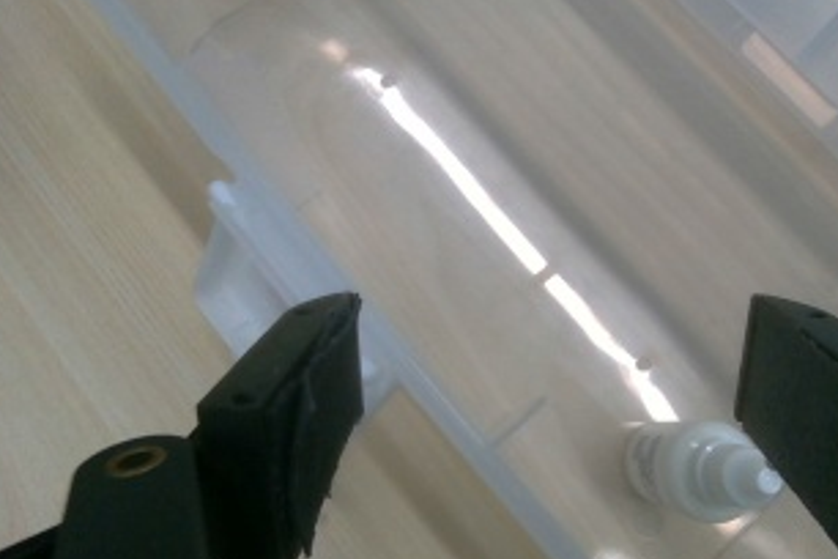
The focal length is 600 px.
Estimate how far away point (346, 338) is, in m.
0.091
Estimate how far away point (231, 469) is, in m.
0.068
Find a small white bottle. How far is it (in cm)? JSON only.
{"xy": [699, 469], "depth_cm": 18.1}
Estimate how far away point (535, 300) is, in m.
0.243
